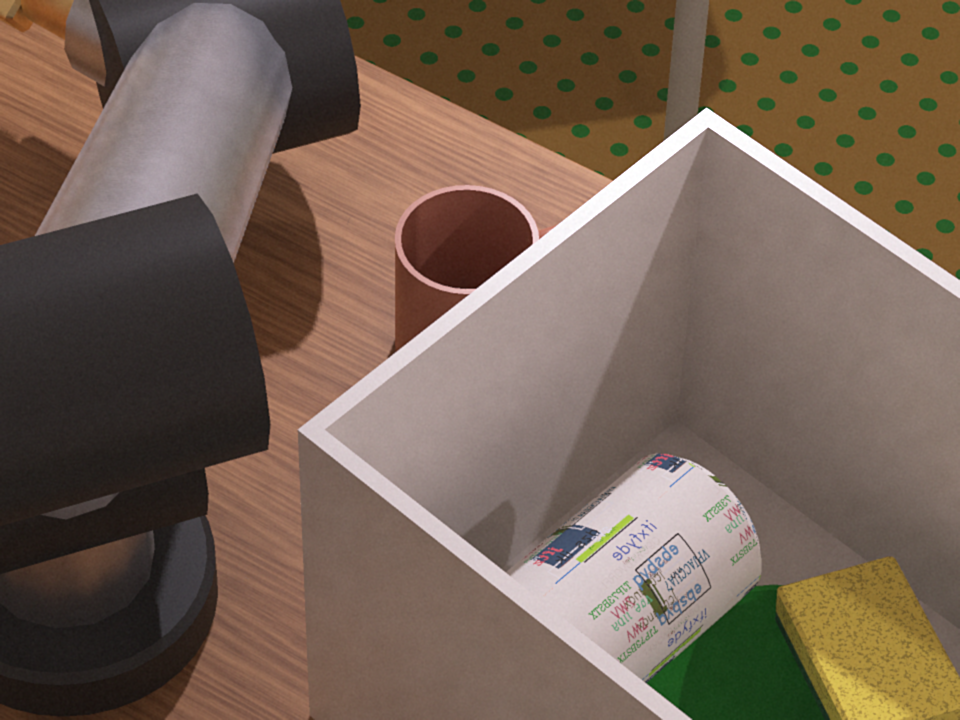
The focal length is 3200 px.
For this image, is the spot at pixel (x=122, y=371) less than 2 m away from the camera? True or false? True.
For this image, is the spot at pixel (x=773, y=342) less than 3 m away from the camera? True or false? True.
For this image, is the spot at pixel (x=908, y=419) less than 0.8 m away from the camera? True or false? False.
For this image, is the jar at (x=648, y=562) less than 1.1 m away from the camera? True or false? False.
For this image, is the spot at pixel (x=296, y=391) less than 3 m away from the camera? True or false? True.
